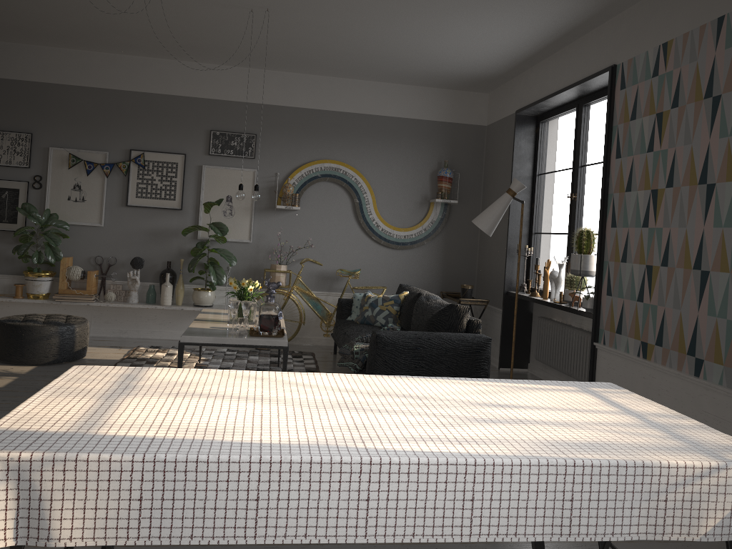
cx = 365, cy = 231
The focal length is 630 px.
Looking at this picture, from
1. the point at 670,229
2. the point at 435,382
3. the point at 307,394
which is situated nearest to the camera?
the point at 307,394

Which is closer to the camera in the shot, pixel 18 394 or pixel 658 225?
pixel 658 225

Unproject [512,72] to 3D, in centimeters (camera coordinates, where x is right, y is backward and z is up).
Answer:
(148, -638, 160)

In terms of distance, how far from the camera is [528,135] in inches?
252

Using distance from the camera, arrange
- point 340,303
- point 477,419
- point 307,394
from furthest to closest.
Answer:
point 340,303 → point 307,394 → point 477,419

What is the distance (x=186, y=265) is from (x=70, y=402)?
5.35 metres

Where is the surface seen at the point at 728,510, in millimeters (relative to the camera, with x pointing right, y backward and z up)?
(855, -1491, -657)

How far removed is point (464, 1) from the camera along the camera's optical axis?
4589 mm

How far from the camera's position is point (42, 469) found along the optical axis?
4.11 feet

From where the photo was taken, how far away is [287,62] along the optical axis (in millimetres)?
6591

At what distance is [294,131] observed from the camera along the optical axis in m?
7.01

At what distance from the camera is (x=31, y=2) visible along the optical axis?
525cm

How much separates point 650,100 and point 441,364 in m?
2.26

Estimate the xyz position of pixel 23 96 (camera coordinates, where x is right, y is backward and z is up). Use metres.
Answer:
(-3.56, -6.58, 1.40)

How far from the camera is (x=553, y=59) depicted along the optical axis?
5679 millimetres

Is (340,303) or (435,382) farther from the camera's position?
(340,303)

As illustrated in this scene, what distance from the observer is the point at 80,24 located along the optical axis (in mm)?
5769

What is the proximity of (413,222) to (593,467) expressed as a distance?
19.1 feet

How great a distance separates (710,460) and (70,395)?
162 centimetres

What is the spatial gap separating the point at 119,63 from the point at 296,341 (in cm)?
354

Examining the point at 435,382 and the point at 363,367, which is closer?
the point at 435,382

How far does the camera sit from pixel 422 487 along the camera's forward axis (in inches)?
54.1

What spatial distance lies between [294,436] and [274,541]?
0.23 metres
